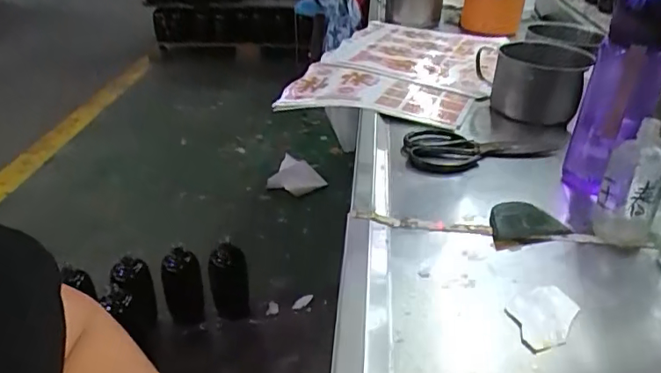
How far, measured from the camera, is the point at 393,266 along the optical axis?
51.8cm

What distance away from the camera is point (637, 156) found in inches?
20.15

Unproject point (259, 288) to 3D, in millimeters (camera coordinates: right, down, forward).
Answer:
(-191, 276, 1463)

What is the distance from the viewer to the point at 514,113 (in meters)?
0.79

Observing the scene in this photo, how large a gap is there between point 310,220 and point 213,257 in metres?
0.39

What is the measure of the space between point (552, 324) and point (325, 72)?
0.54 metres

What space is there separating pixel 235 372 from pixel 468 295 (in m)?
0.80

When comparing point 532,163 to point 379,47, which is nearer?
point 532,163

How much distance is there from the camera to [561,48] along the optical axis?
2.718ft

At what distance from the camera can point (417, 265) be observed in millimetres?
507

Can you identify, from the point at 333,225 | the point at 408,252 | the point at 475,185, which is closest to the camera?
the point at 408,252

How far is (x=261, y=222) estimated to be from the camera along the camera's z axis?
1.58m

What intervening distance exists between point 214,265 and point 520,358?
0.84m

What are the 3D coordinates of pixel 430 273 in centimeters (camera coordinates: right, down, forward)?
(9.0, 7.8, 48.9)

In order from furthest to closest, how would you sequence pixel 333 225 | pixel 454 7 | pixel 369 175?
pixel 333 225 > pixel 454 7 > pixel 369 175

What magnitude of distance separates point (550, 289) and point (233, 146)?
1567mm

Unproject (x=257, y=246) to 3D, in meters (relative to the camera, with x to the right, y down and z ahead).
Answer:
(-0.206, 0.171, 1.541)

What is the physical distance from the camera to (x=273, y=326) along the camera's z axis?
1.19 meters

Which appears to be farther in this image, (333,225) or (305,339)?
(333,225)

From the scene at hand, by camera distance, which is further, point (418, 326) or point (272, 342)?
point (272, 342)

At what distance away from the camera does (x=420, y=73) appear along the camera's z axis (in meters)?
0.88

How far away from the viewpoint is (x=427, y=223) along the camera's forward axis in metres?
0.55

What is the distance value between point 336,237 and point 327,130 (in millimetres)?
529
